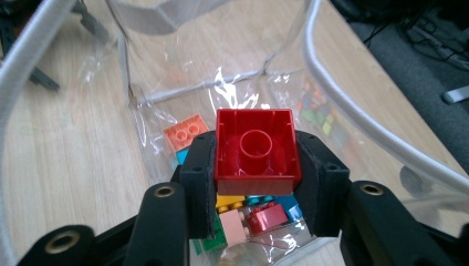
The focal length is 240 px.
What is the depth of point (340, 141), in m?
0.337
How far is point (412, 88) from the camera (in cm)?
135.4
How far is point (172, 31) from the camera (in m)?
0.175
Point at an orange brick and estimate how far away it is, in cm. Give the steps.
Location: (185, 133)
Edges: (169, 141), (205, 123)
Size in the image = √((205 - 169)² + (141 - 123)²) = 40 px
Physical size ≈ 4.8 cm
Distance = focal length · physical size / size in the image = 240 · 4.8 / 40 = 28.8 cm
